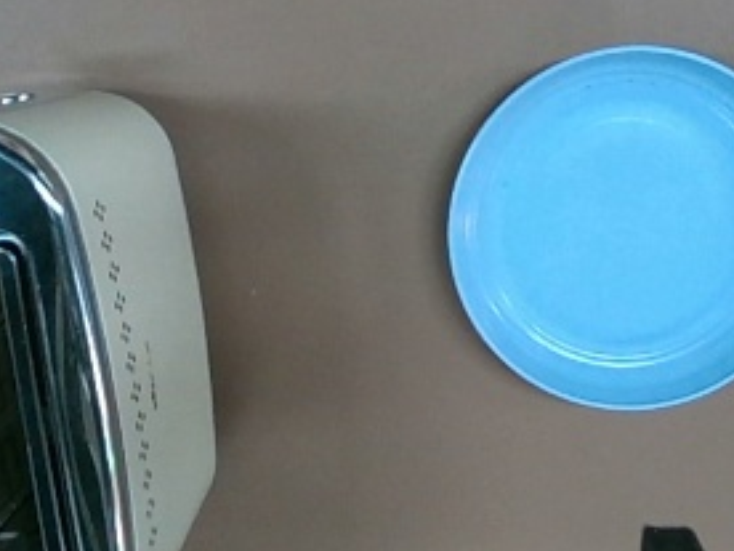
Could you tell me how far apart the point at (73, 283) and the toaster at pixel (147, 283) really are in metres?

0.074m

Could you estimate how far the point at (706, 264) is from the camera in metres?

0.562m

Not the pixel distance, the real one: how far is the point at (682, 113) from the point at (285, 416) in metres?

0.280m

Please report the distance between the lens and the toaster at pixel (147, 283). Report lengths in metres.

0.476m

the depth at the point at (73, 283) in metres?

0.403m

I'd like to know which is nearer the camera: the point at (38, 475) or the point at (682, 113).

the point at (38, 475)

